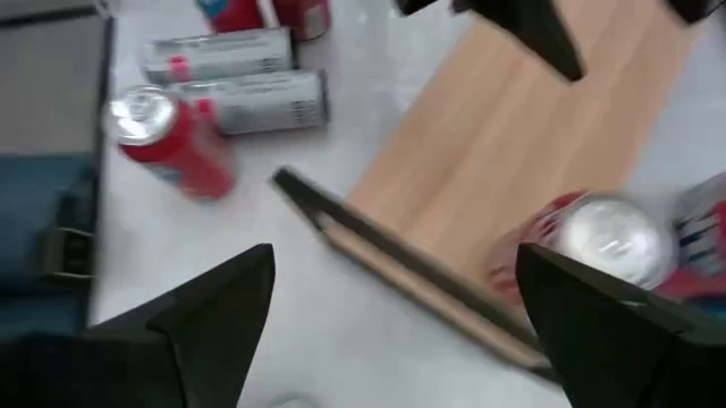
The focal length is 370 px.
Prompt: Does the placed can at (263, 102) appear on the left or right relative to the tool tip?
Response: Left!

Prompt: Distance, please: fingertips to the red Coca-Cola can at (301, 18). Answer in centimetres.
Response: About 37.2 centimetres.

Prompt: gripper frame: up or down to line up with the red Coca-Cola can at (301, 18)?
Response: Move the gripper up.

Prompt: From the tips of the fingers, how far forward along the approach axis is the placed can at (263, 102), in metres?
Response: About 0.269 metres along the axis.

